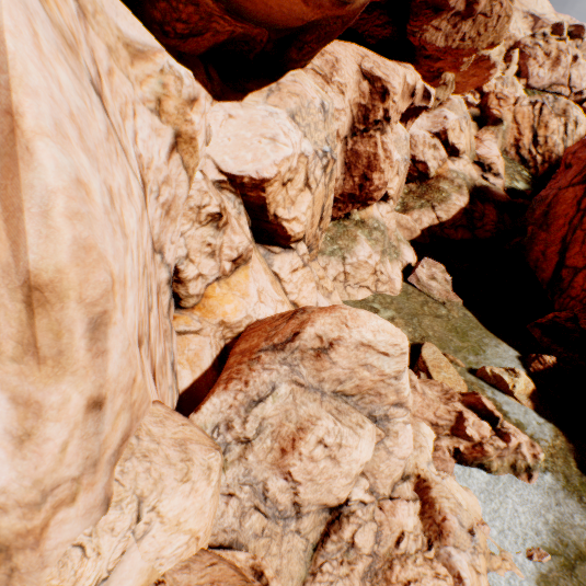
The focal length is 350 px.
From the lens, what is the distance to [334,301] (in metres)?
18.0

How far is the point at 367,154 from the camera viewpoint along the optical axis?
669 inches

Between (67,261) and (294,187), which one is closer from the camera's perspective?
(67,261)

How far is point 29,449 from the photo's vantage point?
257 cm

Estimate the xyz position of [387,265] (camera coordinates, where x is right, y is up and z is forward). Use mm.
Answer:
(5688, 1659, 20654)

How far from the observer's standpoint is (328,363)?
7978mm

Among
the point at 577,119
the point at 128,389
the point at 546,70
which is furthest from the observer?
the point at 546,70

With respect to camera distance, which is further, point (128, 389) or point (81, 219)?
point (128, 389)

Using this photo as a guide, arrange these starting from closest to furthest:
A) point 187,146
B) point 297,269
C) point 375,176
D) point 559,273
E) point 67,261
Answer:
point 67,261
point 187,146
point 297,269
point 375,176
point 559,273

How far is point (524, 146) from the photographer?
37.8 meters

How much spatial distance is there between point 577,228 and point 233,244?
22008 mm

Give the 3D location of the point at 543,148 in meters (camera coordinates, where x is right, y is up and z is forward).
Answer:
(28.00, 16.13, 37.08)

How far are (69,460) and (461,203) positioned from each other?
30.2 m

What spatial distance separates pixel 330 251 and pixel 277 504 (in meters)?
13.3

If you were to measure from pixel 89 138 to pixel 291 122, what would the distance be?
9.17 m

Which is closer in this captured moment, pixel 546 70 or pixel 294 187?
pixel 294 187

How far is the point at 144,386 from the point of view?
12.6 ft

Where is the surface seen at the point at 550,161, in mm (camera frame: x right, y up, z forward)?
(28507, 14549, 36786)

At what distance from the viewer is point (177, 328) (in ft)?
31.4

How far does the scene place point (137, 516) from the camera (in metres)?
3.35

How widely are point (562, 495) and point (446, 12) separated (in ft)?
76.5

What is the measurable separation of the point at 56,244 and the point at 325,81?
14.3 metres

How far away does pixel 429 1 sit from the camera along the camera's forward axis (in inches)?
692
